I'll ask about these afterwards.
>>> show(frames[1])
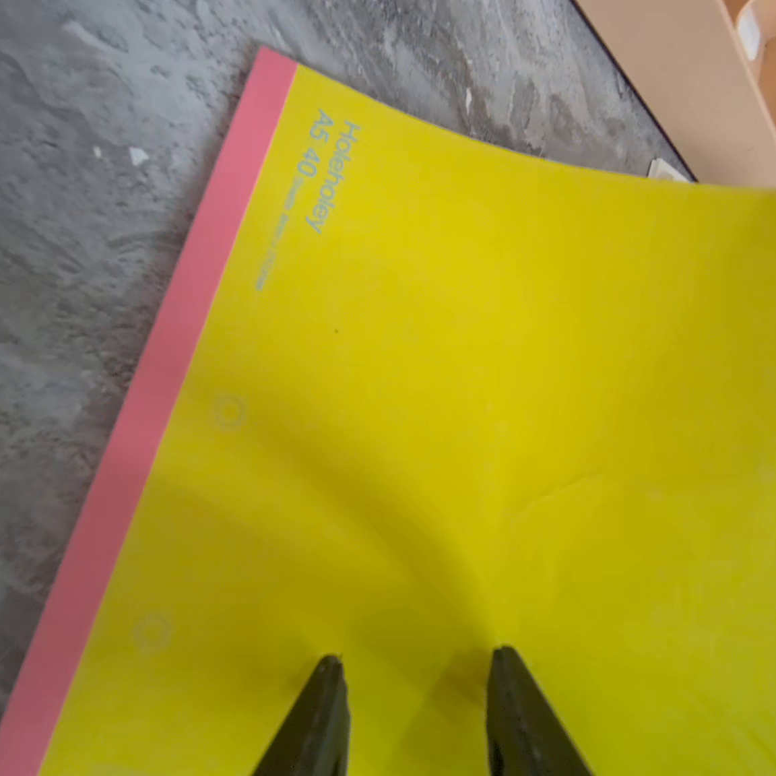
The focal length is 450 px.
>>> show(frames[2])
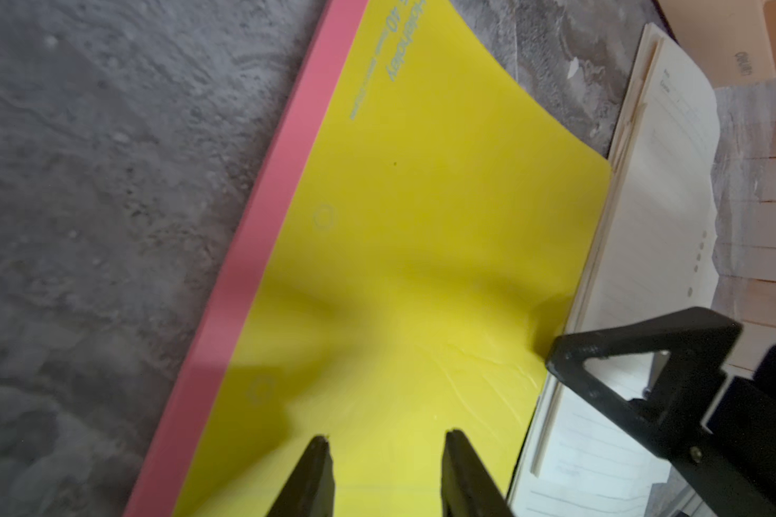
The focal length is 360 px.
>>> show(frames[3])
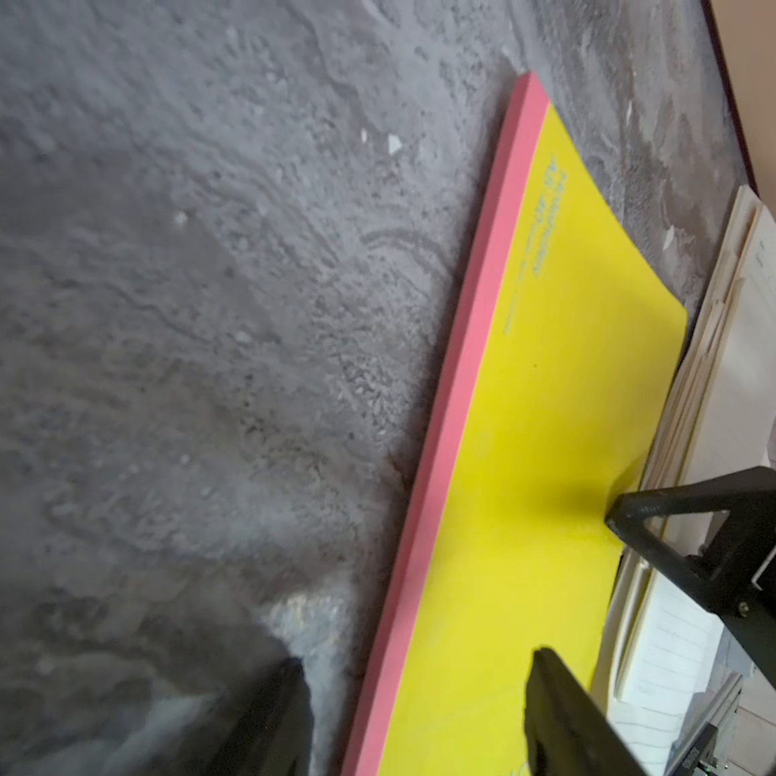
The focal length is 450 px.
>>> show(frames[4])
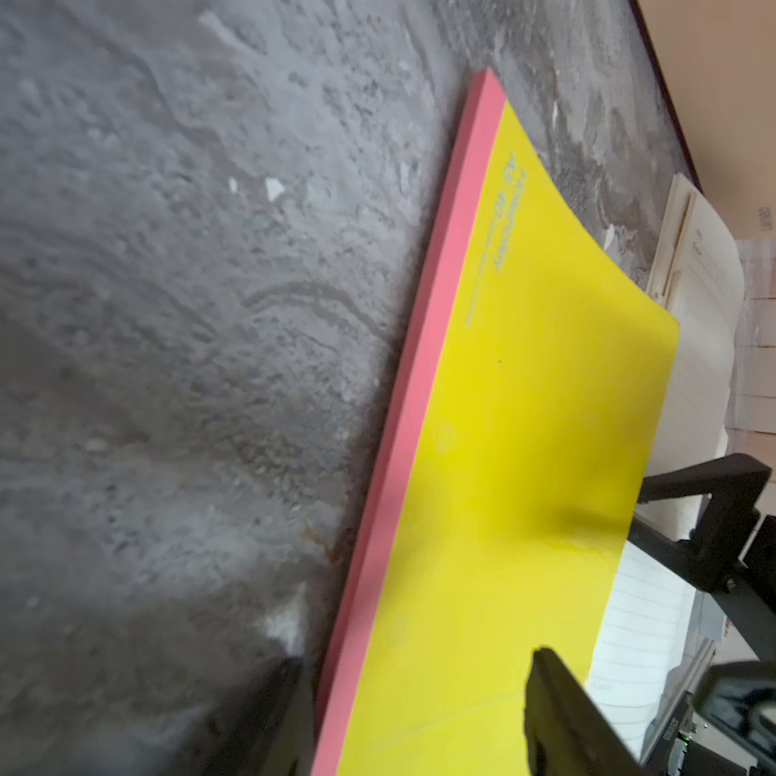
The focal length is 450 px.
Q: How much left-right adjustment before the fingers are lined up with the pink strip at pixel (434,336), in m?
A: Probably 0.004m right.
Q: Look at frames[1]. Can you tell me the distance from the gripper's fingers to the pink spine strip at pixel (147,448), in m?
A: I estimate 0.076m.
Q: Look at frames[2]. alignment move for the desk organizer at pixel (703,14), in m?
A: Needs 0.195m right and 0.108m up to point at the desk organizer at pixel (703,14).
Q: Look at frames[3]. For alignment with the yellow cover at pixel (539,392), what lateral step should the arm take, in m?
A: Something like 0.037m right.
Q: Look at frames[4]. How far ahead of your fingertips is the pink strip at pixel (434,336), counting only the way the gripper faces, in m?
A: Looks like 0.040m.
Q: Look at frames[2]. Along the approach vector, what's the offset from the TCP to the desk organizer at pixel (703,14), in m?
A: It's 0.194m.
